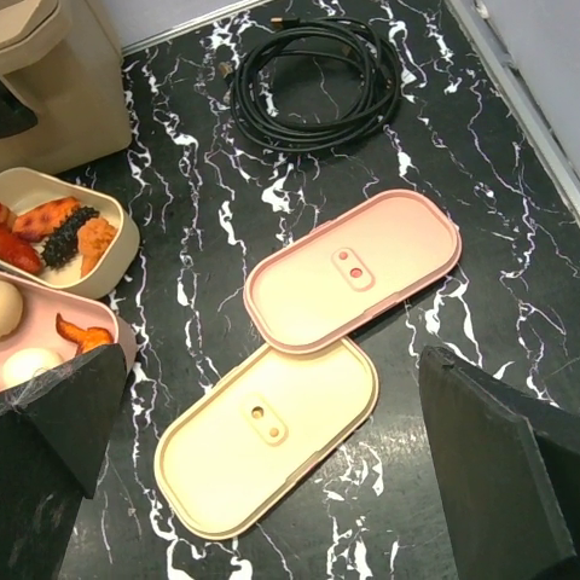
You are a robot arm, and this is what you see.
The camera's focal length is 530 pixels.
Which side of the white egg seen at column 28, row 357 do I put my fingers on to slide it farther from the gripper, right or left, in the camera view?
right
To measure how far the pink lid is from the gripper, holding the tape's zero end at the pink lid, which way would the tape run as seen from the camera, right or left?
left
Taking rightward in the camera view as positive, is the sideways position of the pink lid minus that of the gripper positive or negative?
positive
If the image centre were the origin and the x-axis pointed right, would the white egg seen at column 28, row 357's x value be negative or positive?
negative
